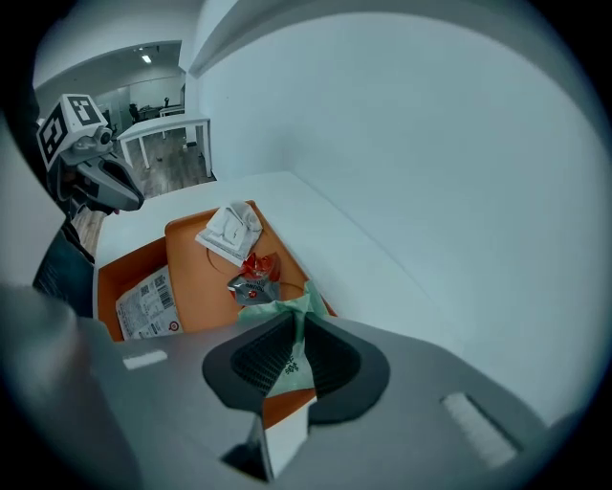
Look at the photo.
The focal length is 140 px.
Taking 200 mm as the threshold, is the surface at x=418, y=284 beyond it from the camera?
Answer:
yes
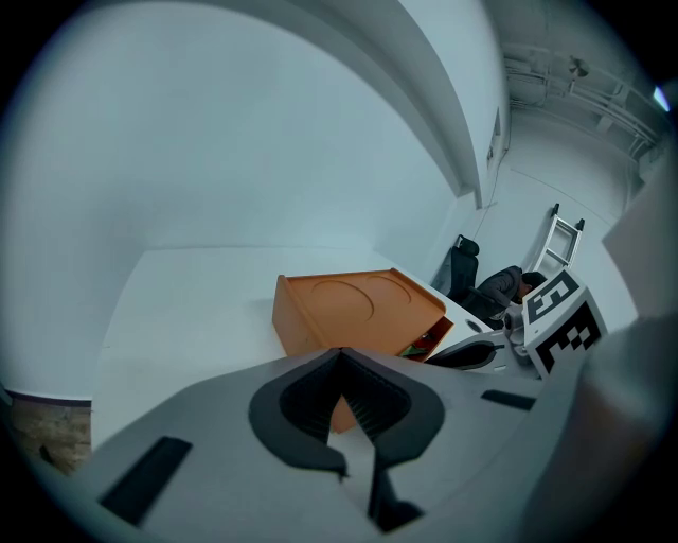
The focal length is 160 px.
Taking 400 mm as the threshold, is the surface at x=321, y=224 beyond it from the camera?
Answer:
yes
